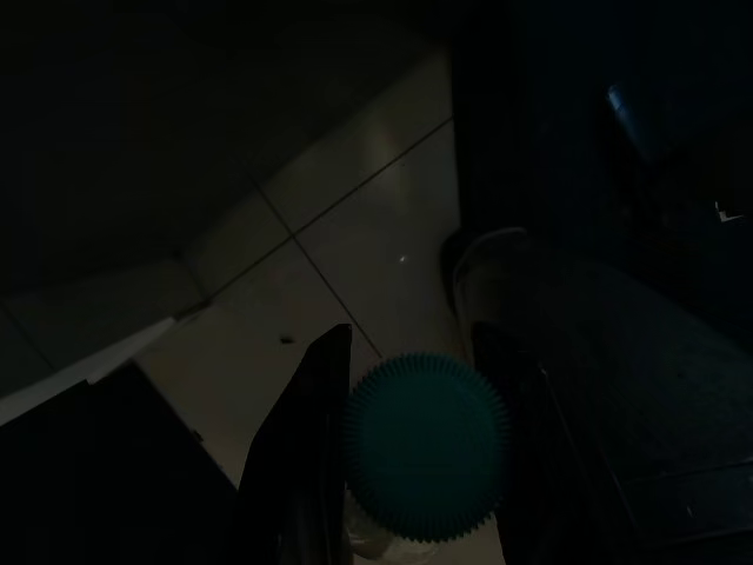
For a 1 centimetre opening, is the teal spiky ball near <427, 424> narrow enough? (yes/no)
no
